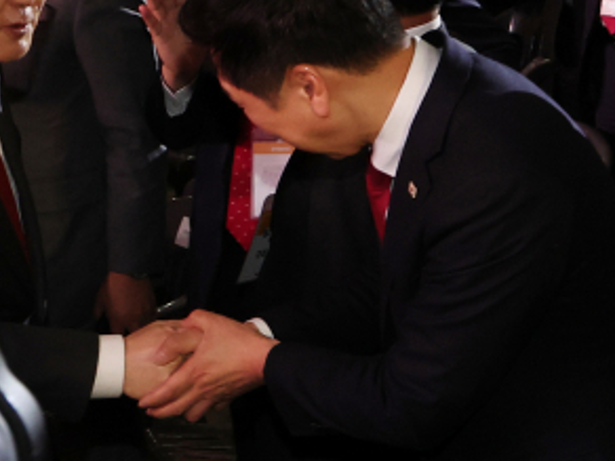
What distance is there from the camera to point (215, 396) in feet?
5.75

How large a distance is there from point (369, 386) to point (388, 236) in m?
0.20

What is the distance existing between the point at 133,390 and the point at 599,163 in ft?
2.53

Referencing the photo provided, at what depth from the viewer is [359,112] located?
5.16 ft

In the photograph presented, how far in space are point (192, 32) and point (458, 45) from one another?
14.8 inches

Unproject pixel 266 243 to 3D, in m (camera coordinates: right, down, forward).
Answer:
(-0.08, 0.02, 2.21)

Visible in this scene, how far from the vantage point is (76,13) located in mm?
2365

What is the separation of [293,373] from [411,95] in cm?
42

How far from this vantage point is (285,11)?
1.53 meters

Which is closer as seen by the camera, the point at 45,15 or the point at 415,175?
the point at 415,175

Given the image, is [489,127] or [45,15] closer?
[489,127]

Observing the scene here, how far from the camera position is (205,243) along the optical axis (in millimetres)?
2369

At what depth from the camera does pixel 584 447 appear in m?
1.55

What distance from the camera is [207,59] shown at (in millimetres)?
2404

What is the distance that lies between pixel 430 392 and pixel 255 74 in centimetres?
48

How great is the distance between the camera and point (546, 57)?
3970mm

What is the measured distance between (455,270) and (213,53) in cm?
47

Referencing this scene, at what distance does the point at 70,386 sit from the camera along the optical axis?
1.71 m

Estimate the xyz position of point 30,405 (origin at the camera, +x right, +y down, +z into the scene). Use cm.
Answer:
(-17, 10, 70)

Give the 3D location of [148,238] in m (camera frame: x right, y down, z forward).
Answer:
(-0.33, 0.02, 2.40)
